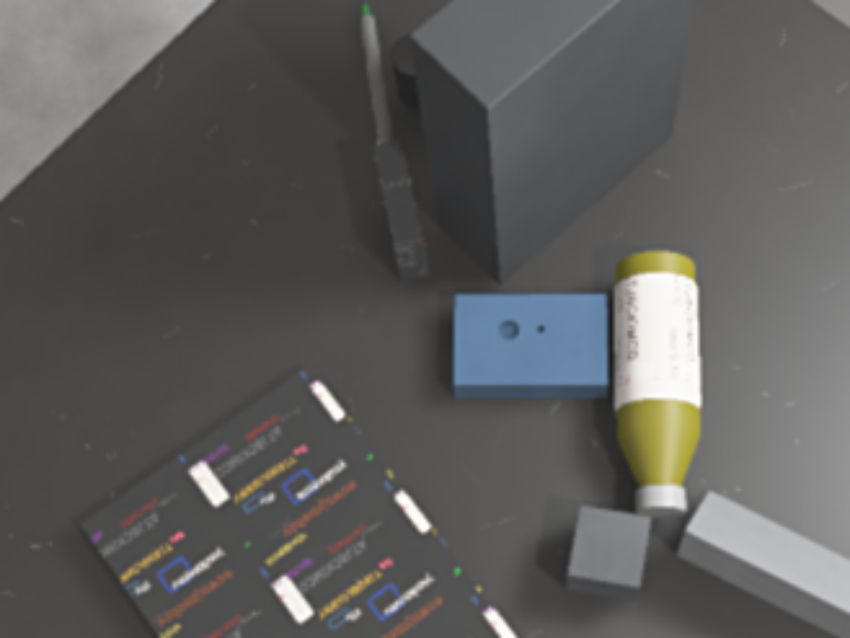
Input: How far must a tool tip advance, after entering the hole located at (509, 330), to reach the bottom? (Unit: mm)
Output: around 8 mm
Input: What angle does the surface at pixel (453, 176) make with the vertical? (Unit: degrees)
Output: around 0°
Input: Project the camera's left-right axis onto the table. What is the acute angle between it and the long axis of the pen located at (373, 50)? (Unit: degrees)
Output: around 81°
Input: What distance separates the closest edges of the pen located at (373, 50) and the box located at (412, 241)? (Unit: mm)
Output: around 6 mm
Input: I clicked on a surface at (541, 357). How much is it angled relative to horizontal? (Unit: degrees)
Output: around 0°
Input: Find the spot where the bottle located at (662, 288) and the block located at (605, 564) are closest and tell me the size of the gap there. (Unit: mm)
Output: around 6 mm
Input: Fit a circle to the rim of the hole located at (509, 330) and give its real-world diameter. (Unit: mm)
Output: around 13 mm
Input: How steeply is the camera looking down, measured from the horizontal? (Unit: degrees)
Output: around 68°
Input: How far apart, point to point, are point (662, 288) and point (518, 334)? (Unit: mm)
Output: around 98 mm
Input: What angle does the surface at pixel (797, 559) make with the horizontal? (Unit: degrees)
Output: around 54°
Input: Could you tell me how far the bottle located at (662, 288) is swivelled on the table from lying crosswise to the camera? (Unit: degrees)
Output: around 89°
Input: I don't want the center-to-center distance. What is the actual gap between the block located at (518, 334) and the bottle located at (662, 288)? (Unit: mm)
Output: around 5 mm
